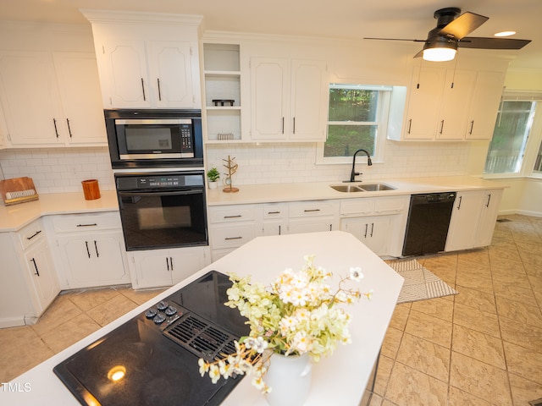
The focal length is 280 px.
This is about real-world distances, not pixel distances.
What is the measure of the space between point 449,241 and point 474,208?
0.50 meters

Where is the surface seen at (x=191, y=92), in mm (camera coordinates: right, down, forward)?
(-672, -938, 2348)

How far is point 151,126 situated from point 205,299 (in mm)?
1691

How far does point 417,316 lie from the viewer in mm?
2484

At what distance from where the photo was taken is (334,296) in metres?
0.78

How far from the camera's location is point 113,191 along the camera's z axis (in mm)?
3010

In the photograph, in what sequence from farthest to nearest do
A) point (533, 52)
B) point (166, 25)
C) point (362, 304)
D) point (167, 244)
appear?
point (533, 52)
point (167, 244)
point (166, 25)
point (362, 304)

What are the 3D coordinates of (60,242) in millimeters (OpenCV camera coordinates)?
(-1921, 359, 2525)

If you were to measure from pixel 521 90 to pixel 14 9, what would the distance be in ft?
20.2

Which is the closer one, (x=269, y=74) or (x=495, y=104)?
(x=269, y=74)

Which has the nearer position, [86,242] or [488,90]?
[86,242]

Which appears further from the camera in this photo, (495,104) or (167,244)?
(495,104)

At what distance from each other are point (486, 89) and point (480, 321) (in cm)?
275

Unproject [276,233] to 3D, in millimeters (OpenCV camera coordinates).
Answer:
(58, 318, 2928)

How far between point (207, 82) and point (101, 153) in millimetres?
1364

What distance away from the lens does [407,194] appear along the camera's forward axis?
10.4 ft

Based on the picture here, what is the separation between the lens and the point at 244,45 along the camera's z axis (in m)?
2.67

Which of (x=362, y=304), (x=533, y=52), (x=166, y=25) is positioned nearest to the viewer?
(x=362, y=304)

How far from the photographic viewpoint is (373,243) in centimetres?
332

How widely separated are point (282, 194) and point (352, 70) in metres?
1.53

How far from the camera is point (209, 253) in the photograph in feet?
9.03

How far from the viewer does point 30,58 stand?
2.39 metres

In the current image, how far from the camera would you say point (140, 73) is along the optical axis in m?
2.25
